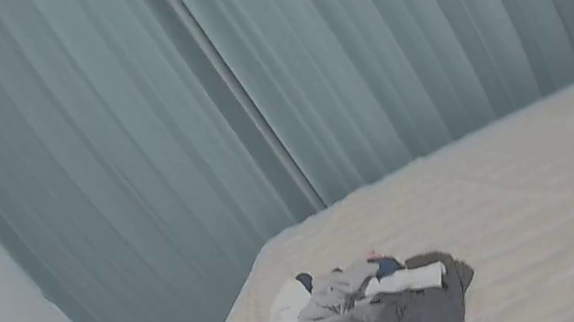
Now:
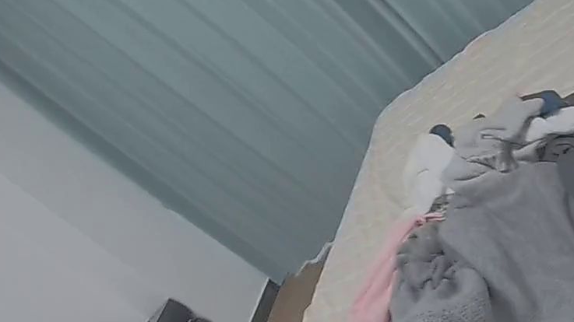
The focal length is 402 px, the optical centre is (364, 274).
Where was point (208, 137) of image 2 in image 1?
[101, 237]
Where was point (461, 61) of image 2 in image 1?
[338, 209]
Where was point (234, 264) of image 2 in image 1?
out of view
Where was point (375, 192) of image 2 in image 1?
[248, 318]
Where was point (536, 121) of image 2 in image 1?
[372, 281]
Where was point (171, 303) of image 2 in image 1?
out of view
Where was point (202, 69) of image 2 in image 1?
[108, 173]
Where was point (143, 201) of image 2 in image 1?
[25, 288]
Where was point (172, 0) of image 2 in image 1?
[95, 103]
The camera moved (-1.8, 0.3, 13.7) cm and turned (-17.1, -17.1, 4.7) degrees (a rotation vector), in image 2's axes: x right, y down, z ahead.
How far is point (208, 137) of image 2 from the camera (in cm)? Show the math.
Match in image 1: (101, 237)
Lens distortion: too large to triangulate
Depth ~ 180.1 cm
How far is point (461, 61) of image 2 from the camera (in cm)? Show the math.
Match in image 1: (338, 209)
Lens distortion: too large to triangulate
Depth ~ 111.4 cm
